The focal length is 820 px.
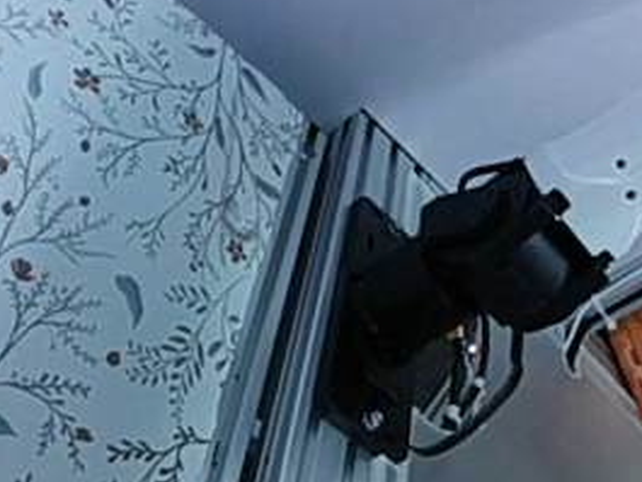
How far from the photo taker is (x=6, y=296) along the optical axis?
33.3 centimetres

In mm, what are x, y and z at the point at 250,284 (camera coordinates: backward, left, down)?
(-459, 39, 24)

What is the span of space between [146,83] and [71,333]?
19.1cm

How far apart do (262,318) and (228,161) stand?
0.364ft

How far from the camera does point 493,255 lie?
1.398 feet

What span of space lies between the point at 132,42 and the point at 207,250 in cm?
14.9

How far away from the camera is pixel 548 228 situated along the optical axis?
0.420 metres

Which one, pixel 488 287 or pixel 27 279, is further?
pixel 488 287

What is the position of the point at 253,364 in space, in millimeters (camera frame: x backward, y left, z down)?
(-425, 35, 64)

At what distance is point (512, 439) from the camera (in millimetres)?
581

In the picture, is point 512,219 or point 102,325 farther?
point 512,219

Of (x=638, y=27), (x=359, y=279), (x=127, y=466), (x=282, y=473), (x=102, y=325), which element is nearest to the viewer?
(x=127, y=466)

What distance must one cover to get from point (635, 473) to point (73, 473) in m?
0.589

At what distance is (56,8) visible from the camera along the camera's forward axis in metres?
0.458

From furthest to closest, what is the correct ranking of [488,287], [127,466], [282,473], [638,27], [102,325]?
[638,27] > [488,287] > [282,473] > [102,325] > [127,466]

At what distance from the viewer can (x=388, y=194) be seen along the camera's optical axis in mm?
640

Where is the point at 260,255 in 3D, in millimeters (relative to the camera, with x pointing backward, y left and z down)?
(-482, 35, 8)

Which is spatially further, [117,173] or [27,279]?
[117,173]

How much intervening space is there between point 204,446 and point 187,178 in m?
0.165

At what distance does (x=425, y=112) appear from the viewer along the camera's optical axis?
0.693 m

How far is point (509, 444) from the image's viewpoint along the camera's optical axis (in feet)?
1.897

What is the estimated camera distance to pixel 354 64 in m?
0.665

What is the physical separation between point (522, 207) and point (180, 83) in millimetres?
230
